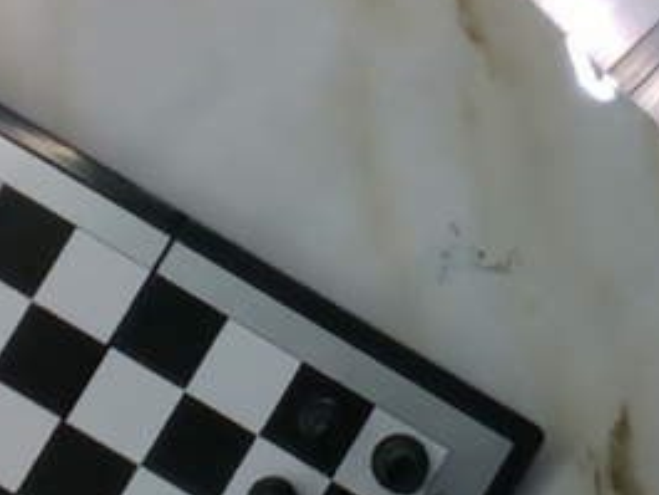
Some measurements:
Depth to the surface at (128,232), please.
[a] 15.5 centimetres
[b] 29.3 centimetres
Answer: b
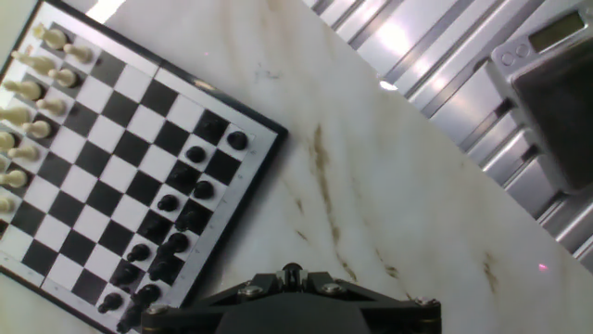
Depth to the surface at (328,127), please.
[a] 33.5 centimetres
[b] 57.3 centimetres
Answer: a
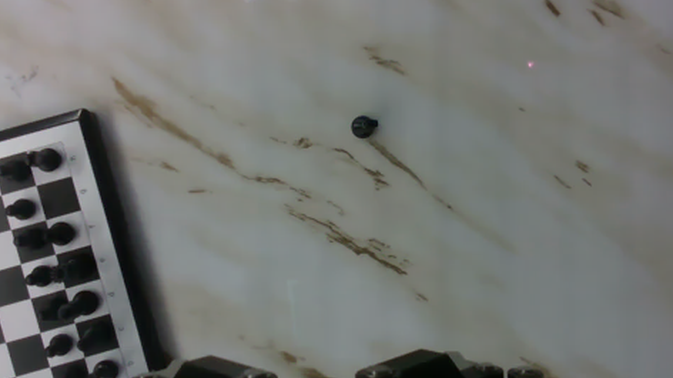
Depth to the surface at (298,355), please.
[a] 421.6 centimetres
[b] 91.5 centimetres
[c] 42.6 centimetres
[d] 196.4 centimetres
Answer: c
